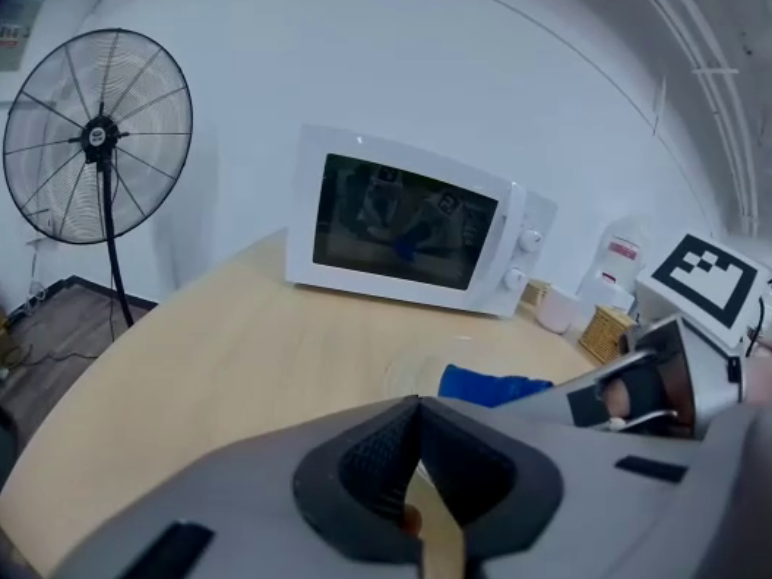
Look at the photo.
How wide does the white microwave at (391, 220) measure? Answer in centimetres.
Maybe 23.7 cm.
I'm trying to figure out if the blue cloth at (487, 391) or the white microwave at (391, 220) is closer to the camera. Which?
The blue cloth sits closer.
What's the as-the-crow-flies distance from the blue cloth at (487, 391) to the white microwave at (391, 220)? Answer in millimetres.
roughly 269 mm
